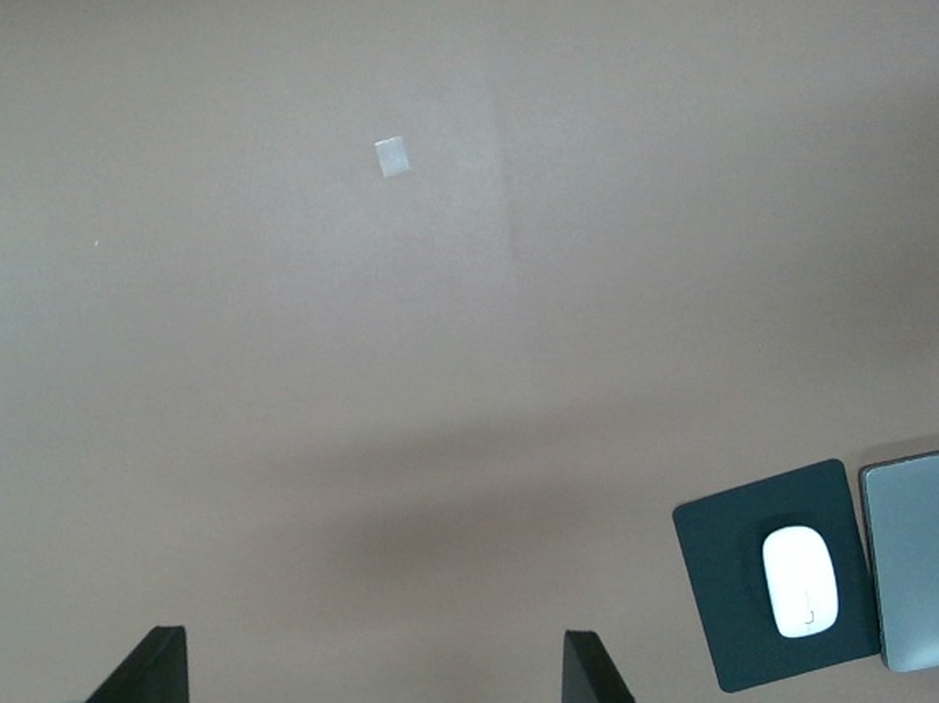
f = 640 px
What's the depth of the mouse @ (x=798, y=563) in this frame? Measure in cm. 58.4cm
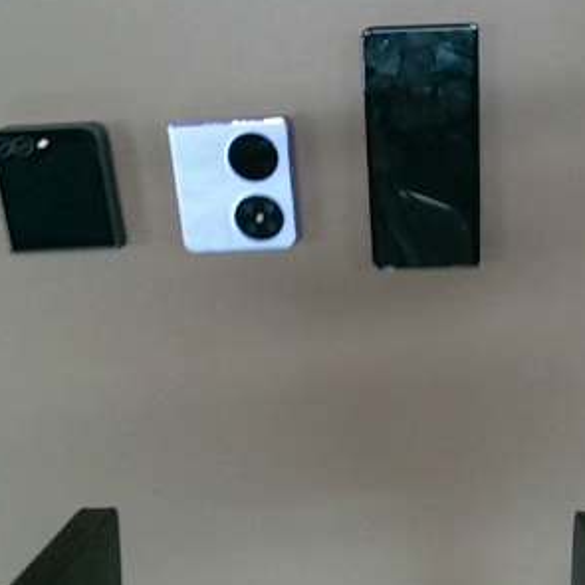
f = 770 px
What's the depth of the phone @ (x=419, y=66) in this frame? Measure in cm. 46.8cm
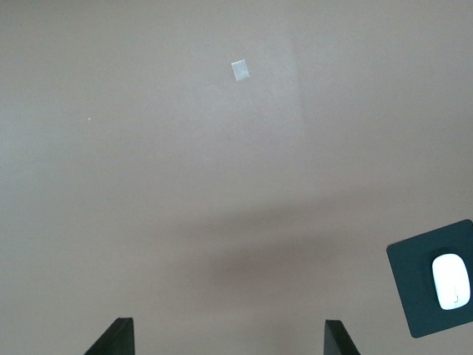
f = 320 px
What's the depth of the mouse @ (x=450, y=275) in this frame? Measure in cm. 58.7cm
